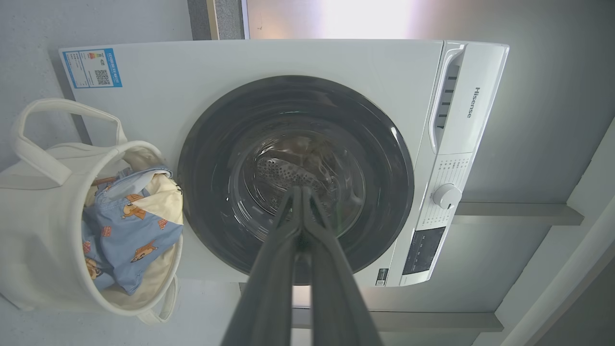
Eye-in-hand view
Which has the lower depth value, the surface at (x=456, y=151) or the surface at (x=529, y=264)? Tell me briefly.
Going with the surface at (x=456, y=151).
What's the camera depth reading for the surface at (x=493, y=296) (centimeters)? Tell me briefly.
Roughly 170.4 centimeters.
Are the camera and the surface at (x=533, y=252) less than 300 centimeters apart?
Yep
